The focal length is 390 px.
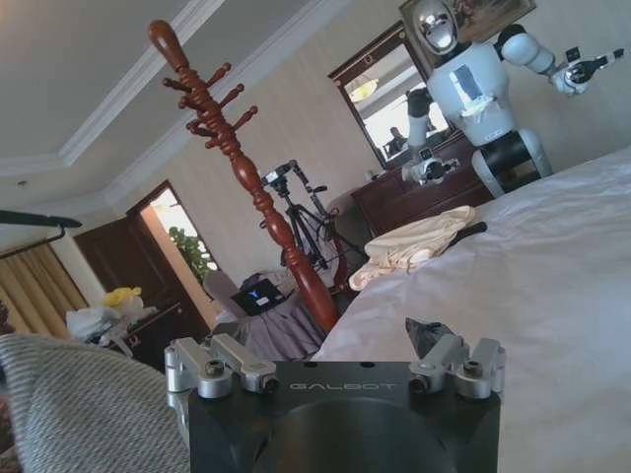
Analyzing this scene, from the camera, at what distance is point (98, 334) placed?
9.952 feet

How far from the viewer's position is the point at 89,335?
9.792 ft

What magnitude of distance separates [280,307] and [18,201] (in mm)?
3129

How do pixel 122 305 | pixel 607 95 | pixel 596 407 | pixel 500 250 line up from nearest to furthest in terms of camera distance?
pixel 596 407 < pixel 500 250 < pixel 607 95 < pixel 122 305

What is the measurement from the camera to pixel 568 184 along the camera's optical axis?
121.2cm

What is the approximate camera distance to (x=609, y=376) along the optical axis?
0.446m

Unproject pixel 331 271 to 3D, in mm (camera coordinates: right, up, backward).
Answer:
(175, -272, -3249)

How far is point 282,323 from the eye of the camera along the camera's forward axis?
112.99 inches

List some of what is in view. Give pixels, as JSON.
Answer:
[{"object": "knit", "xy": [79, 404]}]

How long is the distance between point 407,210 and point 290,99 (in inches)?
62.96

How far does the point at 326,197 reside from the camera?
3863 millimetres

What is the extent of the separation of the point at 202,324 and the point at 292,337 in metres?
2.709

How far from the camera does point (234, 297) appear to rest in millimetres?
2953

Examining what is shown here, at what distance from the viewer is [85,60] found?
2.679m

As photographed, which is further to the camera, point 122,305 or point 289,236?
point 122,305

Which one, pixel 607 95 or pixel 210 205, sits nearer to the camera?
pixel 607 95

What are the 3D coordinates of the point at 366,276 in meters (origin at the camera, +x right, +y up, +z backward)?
(0.206, -0.139, -1.444)

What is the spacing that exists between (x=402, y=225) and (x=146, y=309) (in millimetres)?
2377
